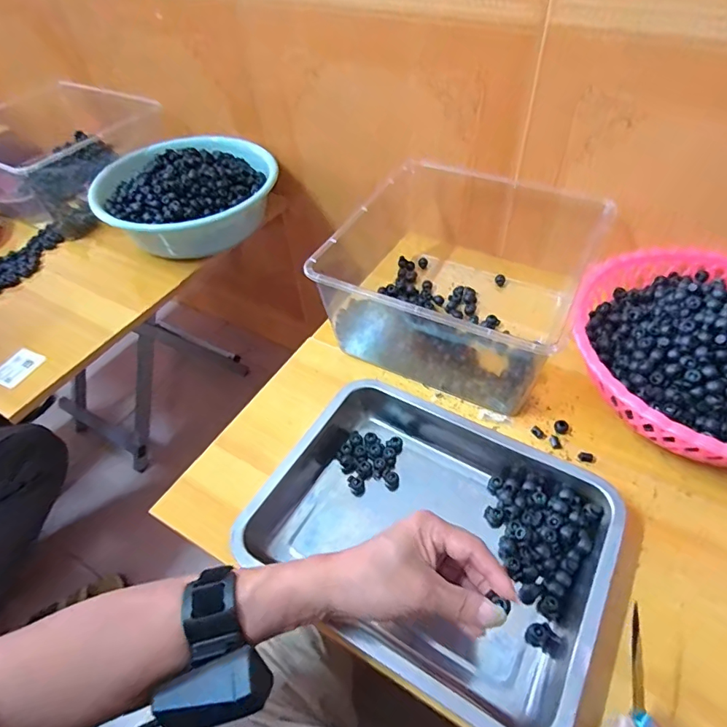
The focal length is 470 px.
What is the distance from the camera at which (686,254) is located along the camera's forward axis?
590 millimetres

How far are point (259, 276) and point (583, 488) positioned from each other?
939 mm

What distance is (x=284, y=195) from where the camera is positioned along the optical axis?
883mm

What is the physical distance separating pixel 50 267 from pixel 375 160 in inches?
22.77

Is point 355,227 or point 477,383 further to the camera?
point 355,227

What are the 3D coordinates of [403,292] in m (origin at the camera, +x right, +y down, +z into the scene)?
(0.060, -0.105, 0.700)

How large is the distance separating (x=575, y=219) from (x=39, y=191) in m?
0.967

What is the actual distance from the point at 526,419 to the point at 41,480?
78.9 centimetres

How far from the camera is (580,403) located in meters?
0.570

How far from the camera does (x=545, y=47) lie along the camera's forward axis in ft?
1.803

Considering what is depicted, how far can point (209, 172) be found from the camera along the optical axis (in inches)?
31.07

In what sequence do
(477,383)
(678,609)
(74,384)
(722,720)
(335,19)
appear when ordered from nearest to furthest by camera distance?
(722,720), (678,609), (477,383), (335,19), (74,384)

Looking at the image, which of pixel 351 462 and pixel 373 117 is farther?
pixel 373 117

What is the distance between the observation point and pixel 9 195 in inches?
35.78

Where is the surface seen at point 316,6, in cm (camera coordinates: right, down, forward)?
(-6.5, -50.2, 67.3)

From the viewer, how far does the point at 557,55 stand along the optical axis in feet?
1.802

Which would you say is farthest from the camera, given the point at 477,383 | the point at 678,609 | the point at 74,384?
the point at 74,384

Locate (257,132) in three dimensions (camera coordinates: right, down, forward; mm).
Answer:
(-196, -429, 888)

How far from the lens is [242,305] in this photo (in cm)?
124.7

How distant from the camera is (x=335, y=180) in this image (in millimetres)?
803

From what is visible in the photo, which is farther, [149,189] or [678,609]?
[149,189]

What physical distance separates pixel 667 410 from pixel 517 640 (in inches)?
10.24

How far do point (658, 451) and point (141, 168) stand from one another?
875mm
